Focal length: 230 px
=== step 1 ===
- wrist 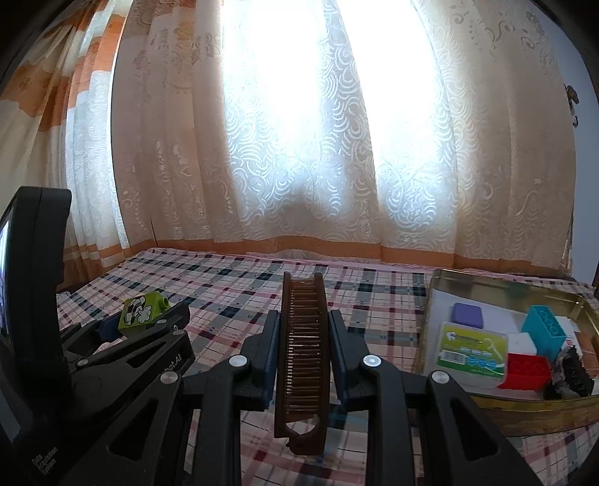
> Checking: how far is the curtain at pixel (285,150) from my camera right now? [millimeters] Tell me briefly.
410 millimeters.
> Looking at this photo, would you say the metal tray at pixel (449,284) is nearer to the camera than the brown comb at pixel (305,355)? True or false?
False
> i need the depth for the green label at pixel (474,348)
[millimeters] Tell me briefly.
Approximately 149 millimeters.
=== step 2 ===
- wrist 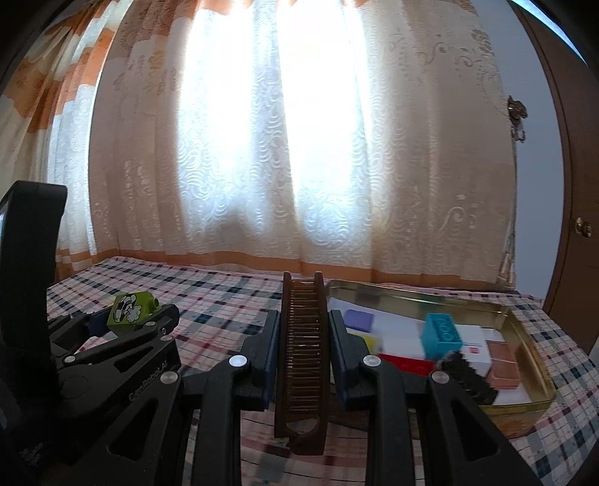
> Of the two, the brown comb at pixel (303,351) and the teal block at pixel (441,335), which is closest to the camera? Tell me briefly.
It's the brown comb.
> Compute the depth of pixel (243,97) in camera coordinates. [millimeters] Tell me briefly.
Its depth is about 377 millimeters.
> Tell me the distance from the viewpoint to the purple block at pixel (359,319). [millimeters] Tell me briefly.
About 285 millimeters from the camera.
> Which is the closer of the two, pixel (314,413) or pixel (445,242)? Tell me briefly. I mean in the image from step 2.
The closer one is pixel (314,413).
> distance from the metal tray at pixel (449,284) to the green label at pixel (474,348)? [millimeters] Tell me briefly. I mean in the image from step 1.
About 133 millimeters.
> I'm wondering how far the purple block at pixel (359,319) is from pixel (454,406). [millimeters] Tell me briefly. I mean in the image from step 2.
Straight line: 237 millimeters.
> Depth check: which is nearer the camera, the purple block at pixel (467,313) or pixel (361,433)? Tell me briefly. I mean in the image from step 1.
Pixel (361,433), I think.
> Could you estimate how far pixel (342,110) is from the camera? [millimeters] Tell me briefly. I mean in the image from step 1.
Its depth is about 304 millimeters.
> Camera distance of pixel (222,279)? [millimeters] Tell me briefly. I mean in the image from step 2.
The depth is 458 millimeters.
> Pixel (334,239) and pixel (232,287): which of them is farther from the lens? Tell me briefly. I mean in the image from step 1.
I think pixel (334,239).
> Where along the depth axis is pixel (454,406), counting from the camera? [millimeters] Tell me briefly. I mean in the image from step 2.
Close to 52 millimeters.
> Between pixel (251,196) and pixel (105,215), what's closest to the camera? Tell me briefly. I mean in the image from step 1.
Pixel (251,196), I think.
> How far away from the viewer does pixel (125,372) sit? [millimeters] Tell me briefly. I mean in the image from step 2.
Estimated at 68 millimeters.
